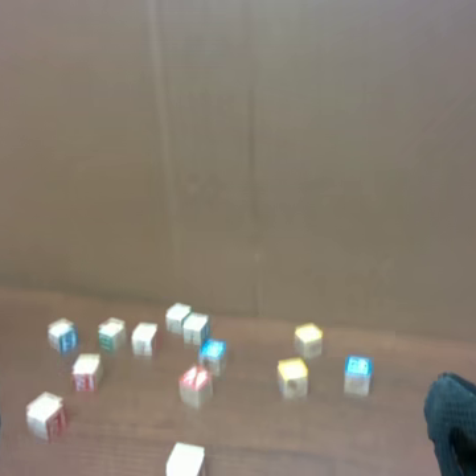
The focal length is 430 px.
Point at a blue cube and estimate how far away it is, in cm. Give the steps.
Pixel: (360, 364)
Edge pixels: (358, 356), (358, 396)
Apparent span = 396 - 356 = 40 px
Physical span ≈ 4.7 cm
Depth = focal length * physical span / apparent span = 430 * 4.7 / 40 = 50.5 cm
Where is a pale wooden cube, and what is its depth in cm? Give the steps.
Pixel: (292, 368)
Edge pixels: (292, 358), (292, 397)
Apparent span = 397 - 358 = 39 px
Physical span ≈ 4.5 cm
Depth = focal length * physical span / apparent span = 430 * 4.5 / 39 = 49.6 cm
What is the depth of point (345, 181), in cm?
59.7
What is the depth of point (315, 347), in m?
0.592
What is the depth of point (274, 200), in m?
0.637
